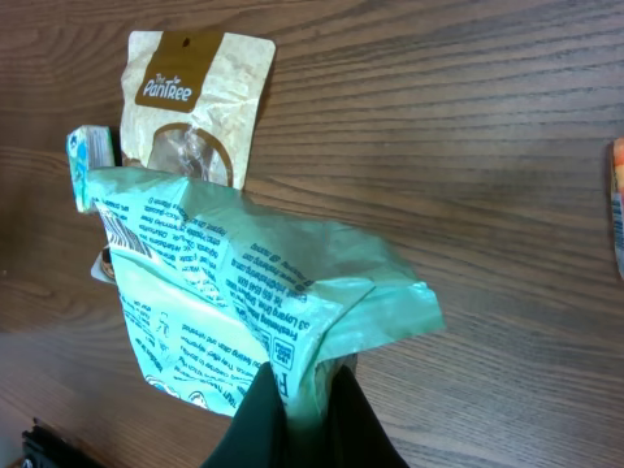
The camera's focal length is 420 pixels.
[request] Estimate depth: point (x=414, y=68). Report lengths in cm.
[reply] 25.9
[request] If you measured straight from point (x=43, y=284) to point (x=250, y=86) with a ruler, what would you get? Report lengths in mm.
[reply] 381
